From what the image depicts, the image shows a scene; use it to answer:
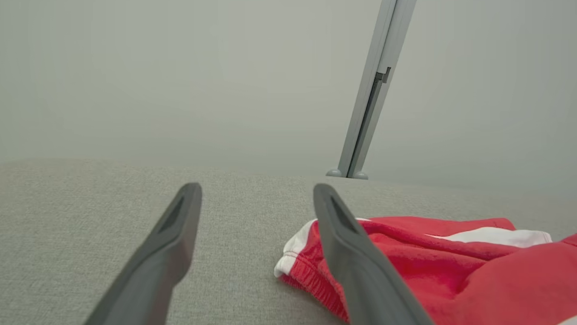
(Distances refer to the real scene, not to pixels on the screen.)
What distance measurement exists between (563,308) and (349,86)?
0.548 metres

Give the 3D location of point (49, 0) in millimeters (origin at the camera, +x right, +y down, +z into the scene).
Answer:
(-486, -332, 562)

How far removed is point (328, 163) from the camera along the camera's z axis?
0.770 meters

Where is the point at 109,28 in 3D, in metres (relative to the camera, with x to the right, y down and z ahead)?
(-0.375, -0.282, 0.596)

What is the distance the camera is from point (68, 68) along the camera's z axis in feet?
2.034

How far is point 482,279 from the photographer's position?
0.739 feet

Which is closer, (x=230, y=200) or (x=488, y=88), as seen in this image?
(x=230, y=200)

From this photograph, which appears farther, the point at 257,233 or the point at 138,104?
the point at 138,104

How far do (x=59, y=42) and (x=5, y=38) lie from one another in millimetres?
120

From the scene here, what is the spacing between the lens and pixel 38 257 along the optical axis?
0.232 m

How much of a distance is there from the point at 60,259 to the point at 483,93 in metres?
0.850

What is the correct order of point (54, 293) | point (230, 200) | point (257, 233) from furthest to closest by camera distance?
point (230, 200) > point (257, 233) > point (54, 293)

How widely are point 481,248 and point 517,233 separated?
7.0 centimetres

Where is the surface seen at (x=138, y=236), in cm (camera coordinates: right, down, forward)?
(-14.2, 7.1, 27.1)

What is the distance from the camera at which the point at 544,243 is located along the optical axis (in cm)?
29.0

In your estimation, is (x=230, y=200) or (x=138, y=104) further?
(x=138, y=104)

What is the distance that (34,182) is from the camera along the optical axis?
343 mm

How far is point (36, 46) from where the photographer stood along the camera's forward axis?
1.951 ft

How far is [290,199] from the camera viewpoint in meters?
0.378

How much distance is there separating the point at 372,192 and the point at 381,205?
39 mm

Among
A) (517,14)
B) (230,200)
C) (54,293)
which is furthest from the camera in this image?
(517,14)

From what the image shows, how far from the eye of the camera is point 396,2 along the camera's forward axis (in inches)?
24.72

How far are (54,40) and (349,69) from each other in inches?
25.32
